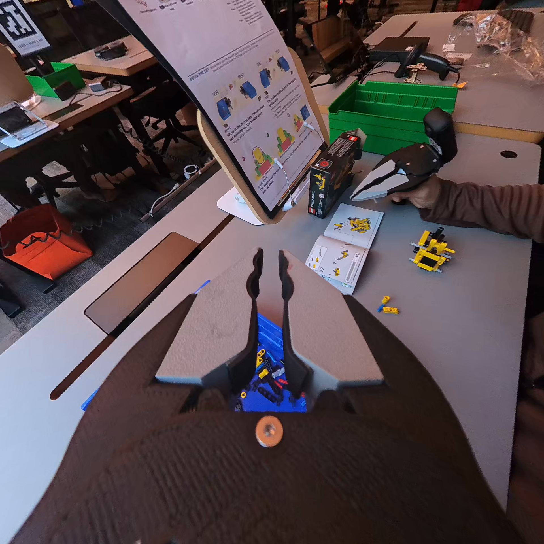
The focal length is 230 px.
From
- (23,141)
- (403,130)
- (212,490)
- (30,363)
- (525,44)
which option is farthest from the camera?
(23,141)

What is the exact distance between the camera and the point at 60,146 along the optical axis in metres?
1.21

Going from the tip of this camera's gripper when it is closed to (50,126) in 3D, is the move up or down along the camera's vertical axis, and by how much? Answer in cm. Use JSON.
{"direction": "up", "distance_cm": 67.8}

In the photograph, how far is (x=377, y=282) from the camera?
1.405 feet

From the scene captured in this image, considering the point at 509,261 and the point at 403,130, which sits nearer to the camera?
the point at 509,261

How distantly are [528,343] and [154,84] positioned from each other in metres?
2.06

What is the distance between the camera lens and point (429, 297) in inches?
15.76

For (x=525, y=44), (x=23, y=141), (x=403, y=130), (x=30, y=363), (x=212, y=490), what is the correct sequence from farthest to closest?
1. (x=23, y=141)
2. (x=525, y=44)
3. (x=403, y=130)
4. (x=30, y=363)
5. (x=212, y=490)

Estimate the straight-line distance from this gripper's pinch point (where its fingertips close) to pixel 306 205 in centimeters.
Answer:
45.5

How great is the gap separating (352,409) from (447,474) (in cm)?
2.0

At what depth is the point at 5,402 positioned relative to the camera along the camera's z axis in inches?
15.05

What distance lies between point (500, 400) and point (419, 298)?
0.17m

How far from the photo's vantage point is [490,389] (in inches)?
12.45

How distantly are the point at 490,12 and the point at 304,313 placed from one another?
1484mm

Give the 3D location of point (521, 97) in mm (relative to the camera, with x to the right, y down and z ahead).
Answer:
(748, -523, 685)

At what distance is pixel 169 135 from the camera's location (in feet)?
6.97

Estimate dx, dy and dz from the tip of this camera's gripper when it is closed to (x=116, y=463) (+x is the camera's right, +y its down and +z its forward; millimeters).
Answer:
(-31, 53, -107)

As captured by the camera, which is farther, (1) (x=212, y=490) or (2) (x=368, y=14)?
(2) (x=368, y=14)

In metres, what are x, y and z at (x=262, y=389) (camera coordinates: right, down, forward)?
(-0.014, 0.177, 0.345)

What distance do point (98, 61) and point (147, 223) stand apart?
1002mm

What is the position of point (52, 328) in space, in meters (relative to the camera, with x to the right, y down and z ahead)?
(-0.437, 0.112, 0.454)

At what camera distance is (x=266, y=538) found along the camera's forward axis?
0.122 feet

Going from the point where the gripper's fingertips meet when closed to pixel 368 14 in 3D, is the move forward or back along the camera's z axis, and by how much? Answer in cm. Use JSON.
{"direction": "forward", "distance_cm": 372.8}

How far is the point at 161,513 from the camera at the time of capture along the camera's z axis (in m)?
0.04

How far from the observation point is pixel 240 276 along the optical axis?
105 millimetres

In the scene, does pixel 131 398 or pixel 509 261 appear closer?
pixel 131 398

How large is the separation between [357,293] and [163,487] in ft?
1.37
